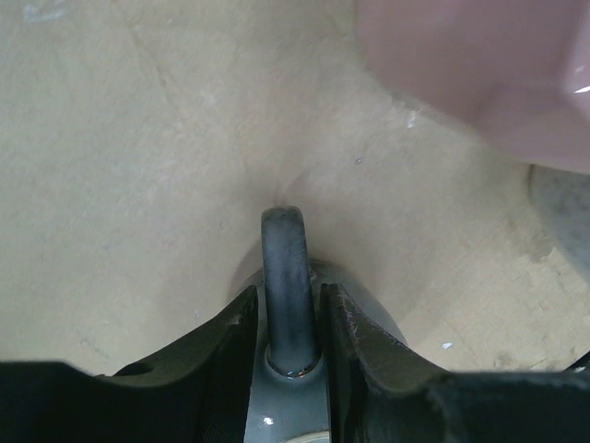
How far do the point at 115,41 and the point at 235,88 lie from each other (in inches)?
1.81

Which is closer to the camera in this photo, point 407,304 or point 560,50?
point 560,50

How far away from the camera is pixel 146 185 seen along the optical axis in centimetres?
17.8

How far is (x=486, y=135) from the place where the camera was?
0.308 ft

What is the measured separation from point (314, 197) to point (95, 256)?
108mm

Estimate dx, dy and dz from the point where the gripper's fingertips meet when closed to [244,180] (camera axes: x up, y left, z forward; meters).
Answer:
(0.045, 0.024, 0.032)

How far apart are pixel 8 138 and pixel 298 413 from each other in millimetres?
154

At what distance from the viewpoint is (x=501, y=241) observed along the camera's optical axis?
20.9cm

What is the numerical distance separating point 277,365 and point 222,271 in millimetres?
85

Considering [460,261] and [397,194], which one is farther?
[460,261]

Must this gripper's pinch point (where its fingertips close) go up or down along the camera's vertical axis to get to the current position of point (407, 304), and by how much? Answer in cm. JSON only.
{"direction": "down", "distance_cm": 2.1}

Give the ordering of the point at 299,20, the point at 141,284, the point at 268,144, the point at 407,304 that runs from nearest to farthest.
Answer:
the point at 299,20, the point at 268,144, the point at 141,284, the point at 407,304

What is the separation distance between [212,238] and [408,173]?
99 mm

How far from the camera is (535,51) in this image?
0.218 feet

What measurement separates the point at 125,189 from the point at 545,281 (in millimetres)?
233

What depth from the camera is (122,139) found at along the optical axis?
16.8 centimetres

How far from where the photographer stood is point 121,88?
15.8cm

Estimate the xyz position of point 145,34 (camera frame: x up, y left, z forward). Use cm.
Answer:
(6.9, 5.5, 15.0)

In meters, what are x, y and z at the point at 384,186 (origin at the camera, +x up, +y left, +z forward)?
(0.016, -0.043, 0.188)

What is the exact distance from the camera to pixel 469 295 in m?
0.225

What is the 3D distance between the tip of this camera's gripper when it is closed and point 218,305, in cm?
7.8

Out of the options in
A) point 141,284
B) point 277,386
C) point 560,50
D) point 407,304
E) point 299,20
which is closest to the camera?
point 560,50

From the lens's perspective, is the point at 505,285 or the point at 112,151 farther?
the point at 505,285

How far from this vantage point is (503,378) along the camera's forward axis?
32 mm

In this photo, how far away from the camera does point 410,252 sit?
20.7cm

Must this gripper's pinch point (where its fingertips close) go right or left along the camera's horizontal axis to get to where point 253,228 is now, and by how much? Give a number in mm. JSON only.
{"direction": "left", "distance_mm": 21}

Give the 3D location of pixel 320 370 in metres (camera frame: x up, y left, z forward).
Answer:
(-0.048, -0.008, 0.128)
